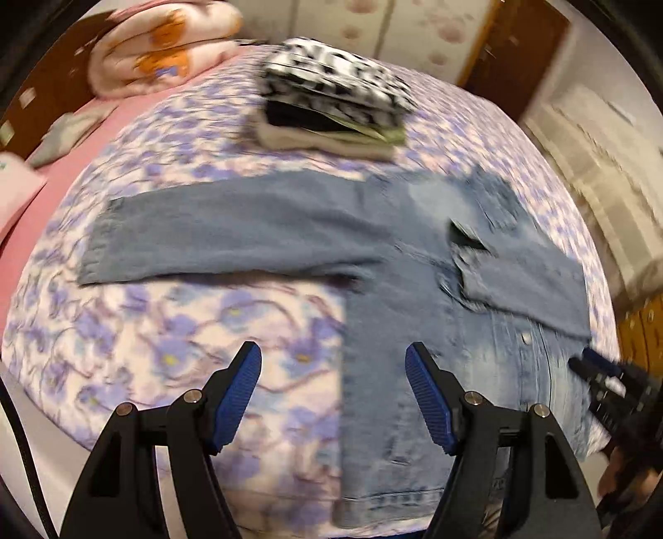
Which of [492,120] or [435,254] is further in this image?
[492,120]

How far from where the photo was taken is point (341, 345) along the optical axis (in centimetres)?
26.9

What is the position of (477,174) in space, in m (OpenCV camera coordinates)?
(0.330, -0.240, 0.469)

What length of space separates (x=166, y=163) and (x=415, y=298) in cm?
47.9

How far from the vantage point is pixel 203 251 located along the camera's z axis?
29.5 centimetres

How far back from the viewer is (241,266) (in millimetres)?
286

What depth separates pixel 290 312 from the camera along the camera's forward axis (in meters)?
0.280

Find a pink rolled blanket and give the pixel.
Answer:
(162, 46)

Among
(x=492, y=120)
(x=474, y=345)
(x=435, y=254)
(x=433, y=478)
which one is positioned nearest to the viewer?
(x=433, y=478)

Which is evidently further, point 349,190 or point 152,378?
point 349,190

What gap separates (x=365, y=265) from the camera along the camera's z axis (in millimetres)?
310

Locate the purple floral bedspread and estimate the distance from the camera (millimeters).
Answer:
(187,344), 239 millimeters

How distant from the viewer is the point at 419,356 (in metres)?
0.103

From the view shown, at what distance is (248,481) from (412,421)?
0.180m

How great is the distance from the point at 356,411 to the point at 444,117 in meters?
0.889

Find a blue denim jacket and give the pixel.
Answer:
(398, 299)

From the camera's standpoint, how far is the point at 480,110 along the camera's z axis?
34.21 inches

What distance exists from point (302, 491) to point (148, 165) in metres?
0.555

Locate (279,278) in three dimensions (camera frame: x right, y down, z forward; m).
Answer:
(-0.059, -0.004, 0.298)

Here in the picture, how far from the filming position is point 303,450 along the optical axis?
0.687 ft
